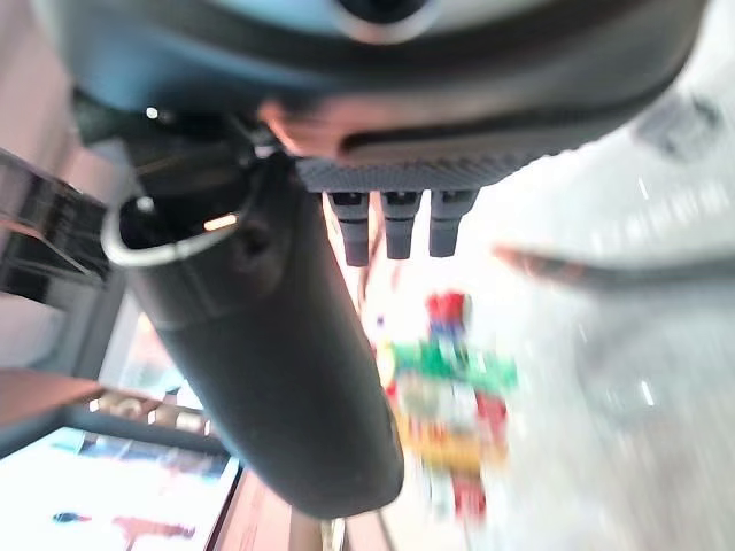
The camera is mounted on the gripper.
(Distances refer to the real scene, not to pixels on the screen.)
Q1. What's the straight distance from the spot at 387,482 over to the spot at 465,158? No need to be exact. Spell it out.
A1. Ten centimetres

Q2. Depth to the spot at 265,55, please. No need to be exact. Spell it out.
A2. Four centimetres

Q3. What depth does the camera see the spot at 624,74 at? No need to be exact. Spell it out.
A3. Five centimetres

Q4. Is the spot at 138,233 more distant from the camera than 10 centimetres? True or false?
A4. False

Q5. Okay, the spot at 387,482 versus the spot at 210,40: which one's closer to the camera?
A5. The spot at 210,40

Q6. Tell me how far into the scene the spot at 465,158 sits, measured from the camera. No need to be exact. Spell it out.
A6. Six centimetres

